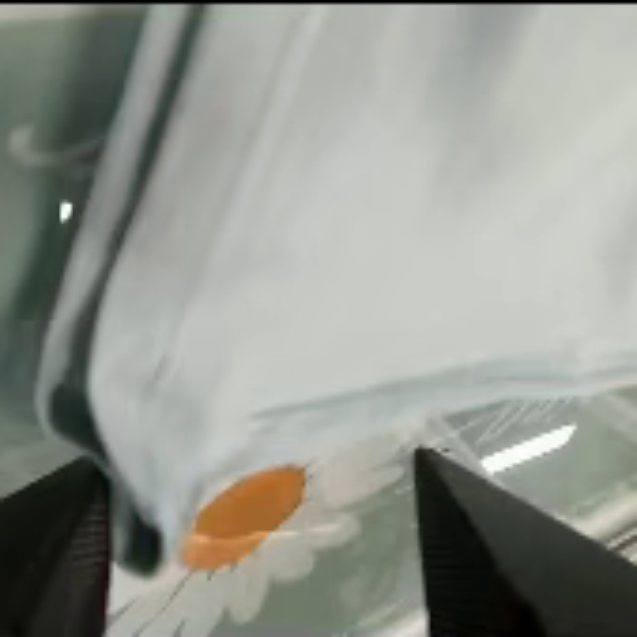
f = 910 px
<question>What is the Euclidean distance between the surface at (50, 235) and the surface at (197, 363) (cm)?</question>
<answer>Looks like 4.8 cm.</answer>
<question>What is the Euclidean distance between the surface at (563, 348) and the surface at (555, 35) (cm)?</question>
<answer>Looks like 11.8 cm.</answer>
<question>What is the Euclidean distance between the surface at (303, 503) and the surface at (175, 43) (cm)?</question>
<answer>Looks like 14.3 cm.</answer>
<question>depth from camera for the surface at (175, 43)
[cm]</question>
<answer>Around 12.1 cm.</answer>
